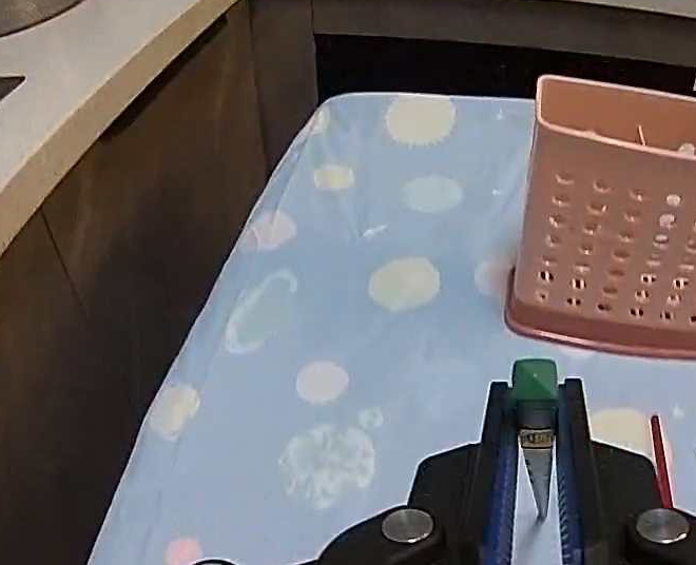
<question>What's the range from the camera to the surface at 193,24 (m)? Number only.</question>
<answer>0.702</answer>
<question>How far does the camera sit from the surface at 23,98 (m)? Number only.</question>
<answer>0.550</answer>
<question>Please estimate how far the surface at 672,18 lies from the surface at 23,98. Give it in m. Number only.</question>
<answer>0.802</answer>
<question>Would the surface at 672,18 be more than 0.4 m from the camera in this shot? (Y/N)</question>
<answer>Y.</answer>
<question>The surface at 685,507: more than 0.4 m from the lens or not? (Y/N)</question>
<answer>N.</answer>
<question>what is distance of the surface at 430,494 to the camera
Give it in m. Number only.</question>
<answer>0.089</answer>
